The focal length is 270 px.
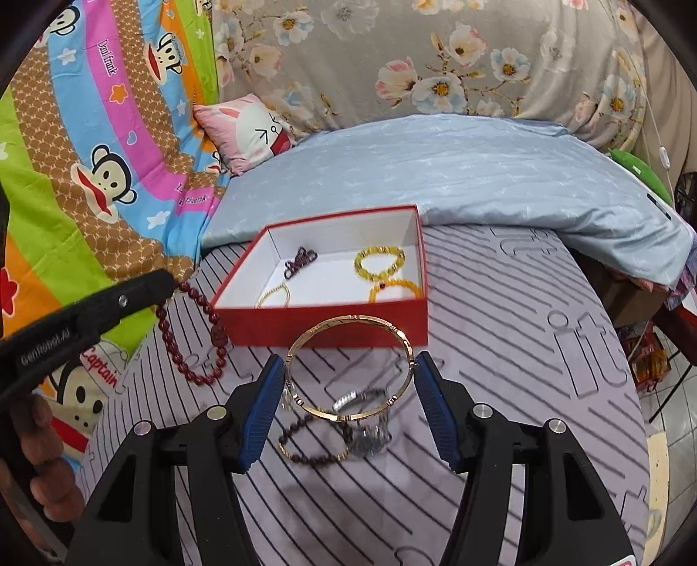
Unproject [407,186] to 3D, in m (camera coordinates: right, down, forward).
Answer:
(0.107, -0.198, 0.466)

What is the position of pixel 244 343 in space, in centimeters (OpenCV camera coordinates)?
(-12.6, 6.0, 30.2)

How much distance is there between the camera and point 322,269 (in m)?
0.384

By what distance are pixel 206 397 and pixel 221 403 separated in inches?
0.96

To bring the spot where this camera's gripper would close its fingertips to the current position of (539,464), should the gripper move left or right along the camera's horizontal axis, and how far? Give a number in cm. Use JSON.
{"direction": "right", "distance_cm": 5.5}

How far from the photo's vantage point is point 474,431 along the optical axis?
0.228 feet

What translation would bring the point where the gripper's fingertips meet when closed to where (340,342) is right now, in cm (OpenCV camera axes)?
(-1.1, 1.3, 13.8)

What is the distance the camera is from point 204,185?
654 mm

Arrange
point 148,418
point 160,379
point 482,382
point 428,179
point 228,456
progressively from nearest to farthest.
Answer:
point 228,456
point 482,382
point 148,418
point 160,379
point 428,179

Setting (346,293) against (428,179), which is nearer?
(346,293)

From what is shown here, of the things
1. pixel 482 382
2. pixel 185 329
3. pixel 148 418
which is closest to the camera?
pixel 482 382

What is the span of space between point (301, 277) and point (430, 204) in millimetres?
227

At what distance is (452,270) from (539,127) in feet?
3.242

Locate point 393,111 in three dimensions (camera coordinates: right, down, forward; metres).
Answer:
(0.182, -0.759, 0.935)

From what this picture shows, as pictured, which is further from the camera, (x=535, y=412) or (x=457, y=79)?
(x=457, y=79)

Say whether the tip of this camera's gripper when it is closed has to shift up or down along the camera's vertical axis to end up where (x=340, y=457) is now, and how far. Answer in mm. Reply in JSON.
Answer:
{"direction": "down", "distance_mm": 97}

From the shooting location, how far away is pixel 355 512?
0.508ft

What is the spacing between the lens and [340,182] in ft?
1.810

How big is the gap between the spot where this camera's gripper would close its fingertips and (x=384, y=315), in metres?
0.105

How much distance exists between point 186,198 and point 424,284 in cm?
68.9

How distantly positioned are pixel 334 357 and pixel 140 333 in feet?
1.218

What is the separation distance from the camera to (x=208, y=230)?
0.528 m

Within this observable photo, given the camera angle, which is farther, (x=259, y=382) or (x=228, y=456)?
(x=259, y=382)

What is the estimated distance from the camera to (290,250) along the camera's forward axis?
16.45 inches

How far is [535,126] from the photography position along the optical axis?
0.740 metres

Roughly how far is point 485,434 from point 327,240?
36.1 cm

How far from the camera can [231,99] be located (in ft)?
2.815
